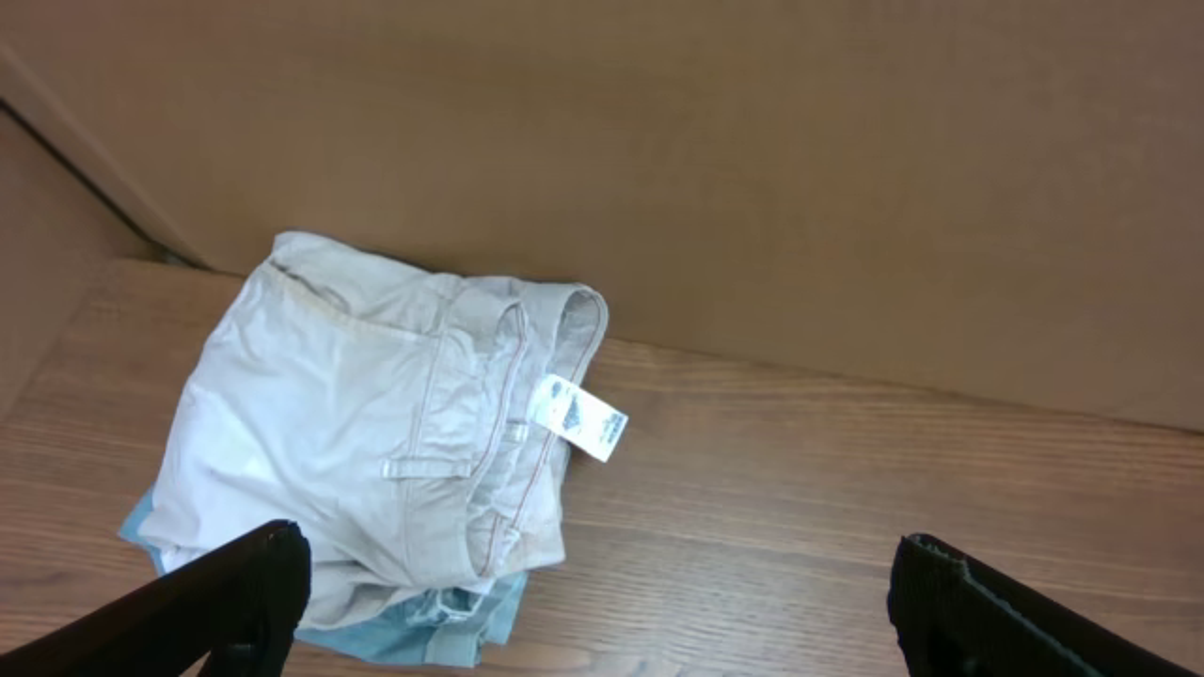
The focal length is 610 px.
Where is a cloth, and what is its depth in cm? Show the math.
Position in the image: (352, 433)
Edges: (180, 406), (561, 478)
Apparent size = sqrt((561 - 180)**2 + (478 - 406)**2) = 388 px
Physical size ~ 25.7 cm
Distance from the camera = focal length * physical size / apparent size = 610 * 25.7 / 388 = 40.4 cm
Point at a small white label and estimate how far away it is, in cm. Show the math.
Position in the image: (570, 412)
Edges: (536, 393), (617, 440)
Apparent size = sqrt((617 - 536)**2 + (440 - 393)**2) = 94 px
Physical size ~ 6.7 cm
Distance from the camera = focal length * physical size / apparent size = 610 * 6.7 / 94 = 43.5 cm
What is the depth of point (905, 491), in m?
0.515
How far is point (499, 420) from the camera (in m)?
0.428
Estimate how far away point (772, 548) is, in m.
0.482
